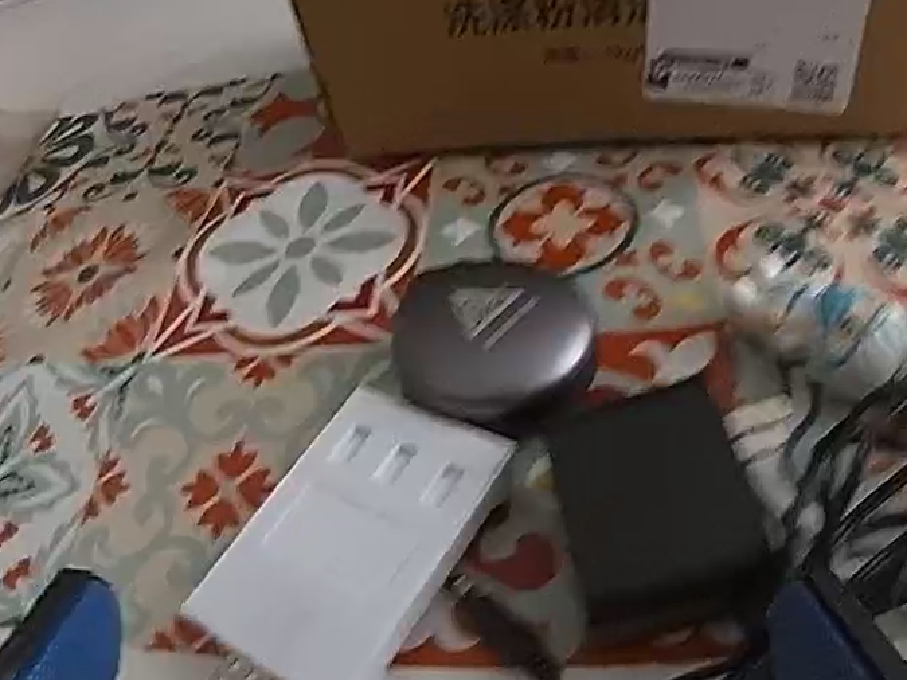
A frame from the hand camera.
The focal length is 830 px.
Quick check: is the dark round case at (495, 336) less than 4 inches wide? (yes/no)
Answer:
yes
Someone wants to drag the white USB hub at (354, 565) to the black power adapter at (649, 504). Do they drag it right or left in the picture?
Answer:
right
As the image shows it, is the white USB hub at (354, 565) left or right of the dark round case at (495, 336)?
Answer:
left
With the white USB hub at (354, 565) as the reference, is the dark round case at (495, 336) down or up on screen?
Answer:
up
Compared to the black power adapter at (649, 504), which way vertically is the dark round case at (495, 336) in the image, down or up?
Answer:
up
